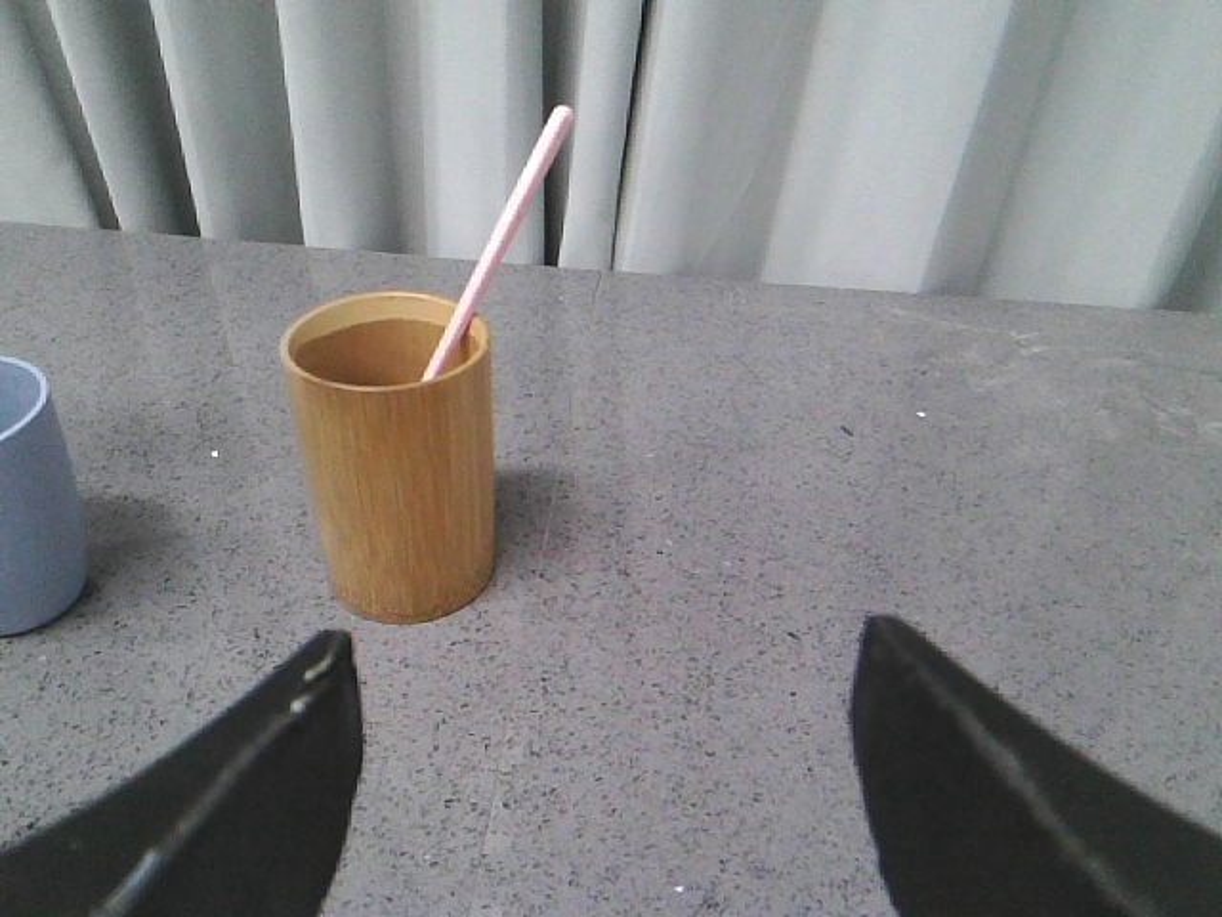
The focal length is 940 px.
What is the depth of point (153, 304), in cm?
64.7
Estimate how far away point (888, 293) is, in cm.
71.5
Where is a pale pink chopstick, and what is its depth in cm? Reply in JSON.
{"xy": [558, 125], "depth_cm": 37.8}
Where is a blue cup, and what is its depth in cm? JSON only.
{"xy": [41, 501], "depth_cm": 38.6}
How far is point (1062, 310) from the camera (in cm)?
70.5
